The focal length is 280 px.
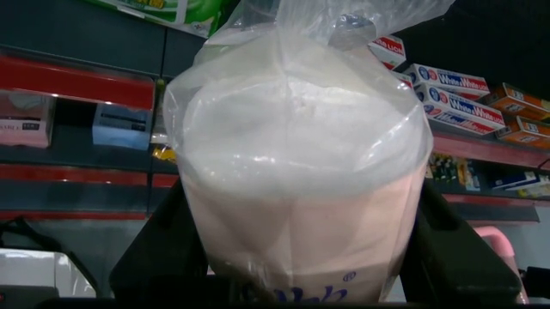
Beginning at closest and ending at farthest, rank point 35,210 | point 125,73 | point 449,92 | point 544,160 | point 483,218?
point 125,73 → point 449,92 → point 544,160 → point 35,210 → point 483,218

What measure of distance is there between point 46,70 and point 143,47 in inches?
3.91

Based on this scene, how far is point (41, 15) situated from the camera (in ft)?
0.989

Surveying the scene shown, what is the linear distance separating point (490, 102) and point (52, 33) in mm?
737

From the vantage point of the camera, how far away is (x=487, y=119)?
1.674ft

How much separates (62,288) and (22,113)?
0.550 m

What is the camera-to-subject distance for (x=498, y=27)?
2.141 ft

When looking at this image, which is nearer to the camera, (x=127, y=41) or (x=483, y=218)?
(x=127, y=41)

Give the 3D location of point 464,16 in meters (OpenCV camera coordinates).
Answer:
(0.437, -0.319, 0.634)

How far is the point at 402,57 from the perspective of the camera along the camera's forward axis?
44.4 cm

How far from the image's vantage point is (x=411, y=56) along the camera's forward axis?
0.555 meters

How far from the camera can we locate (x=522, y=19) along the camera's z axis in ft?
2.094

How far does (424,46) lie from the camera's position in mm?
578

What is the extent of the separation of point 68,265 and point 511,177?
5.249 feet

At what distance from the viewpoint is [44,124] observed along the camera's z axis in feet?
1.955

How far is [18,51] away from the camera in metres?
0.284

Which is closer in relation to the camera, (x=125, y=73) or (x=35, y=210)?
(x=125, y=73)

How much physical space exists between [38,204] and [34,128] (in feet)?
1.656

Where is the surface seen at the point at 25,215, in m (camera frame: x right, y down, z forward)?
(-0.813, 0.191, 0.946)

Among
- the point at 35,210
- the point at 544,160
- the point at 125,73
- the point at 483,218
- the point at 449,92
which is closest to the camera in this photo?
the point at 125,73

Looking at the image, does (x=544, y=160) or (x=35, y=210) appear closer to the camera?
(x=544, y=160)

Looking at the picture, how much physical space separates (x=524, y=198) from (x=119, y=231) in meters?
1.613

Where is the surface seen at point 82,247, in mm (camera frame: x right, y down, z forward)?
(-655, 314, 988)
